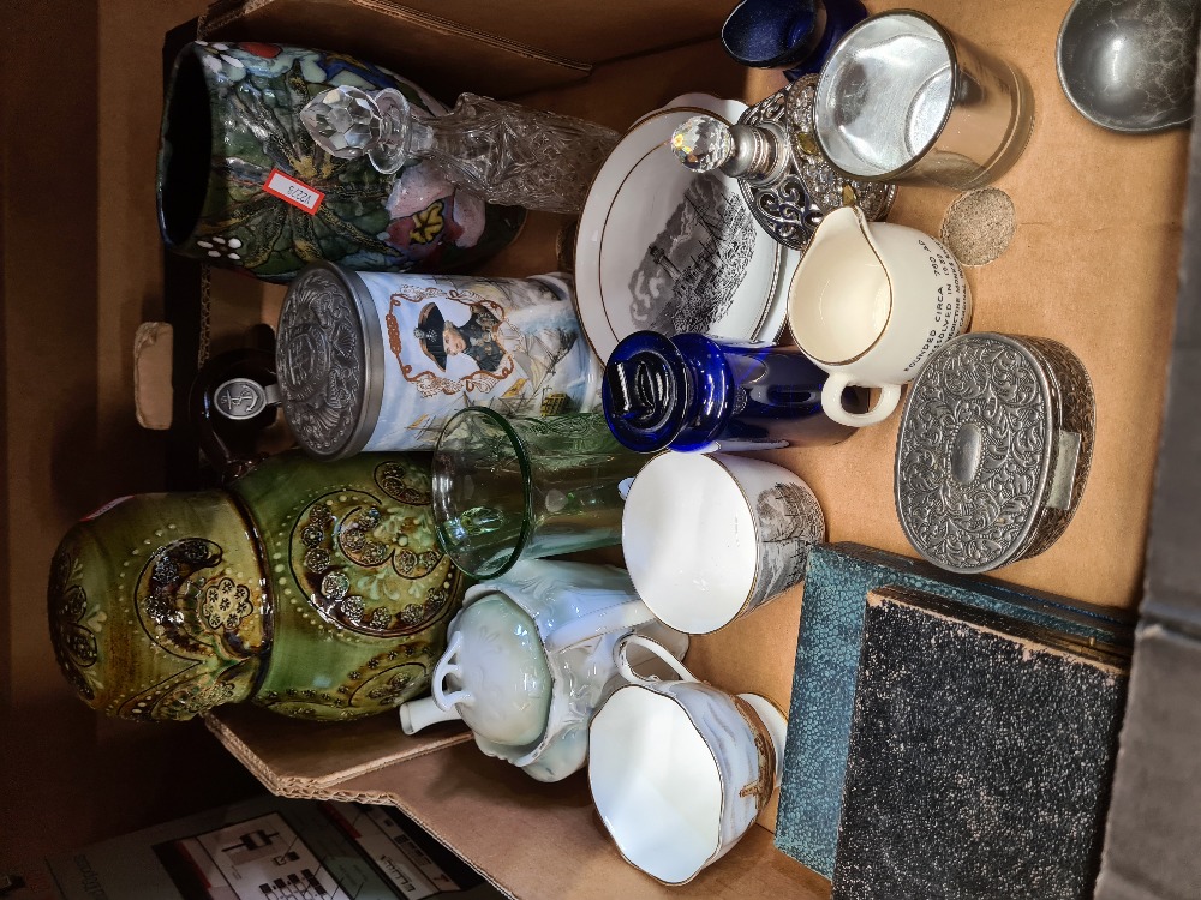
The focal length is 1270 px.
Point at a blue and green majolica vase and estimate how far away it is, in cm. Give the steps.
Pixel: (298, 183)
Edges: (165, 118), (496, 251)
Apparent size = √((496 − 165)² + (251 − 118)²) = 357 px
Real size ≈ 18.3 cm
Depth = focal length × real size ÷ apparent size = 1270 × 18.3 ÷ 357 = 65.1 cm
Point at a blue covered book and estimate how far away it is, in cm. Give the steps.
Pixel: (841, 669)
Edges: (776, 825), (983, 577)
Apparent size = √((983 − 776)² + (825 − 577)²) = 323 px
Real size ≈ 14.0 cm
Depth = focal length × real size ÷ apparent size = 1270 × 14.0 ÷ 323 = 55.0 cm
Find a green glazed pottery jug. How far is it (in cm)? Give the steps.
Pixel: (257, 593)
Edges: (52, 622), (452, 568)
Apparent size = √((452 − 52)² + (622 − 568)²) = 404 px
Real size ≈ 20.3 cm
Depth = focal length × real size ÷ apparent size = 1270 × 20.3 ÷ 404 = 63.8 cm
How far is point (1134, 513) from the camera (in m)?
0.474
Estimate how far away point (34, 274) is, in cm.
79.2
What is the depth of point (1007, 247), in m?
0.507
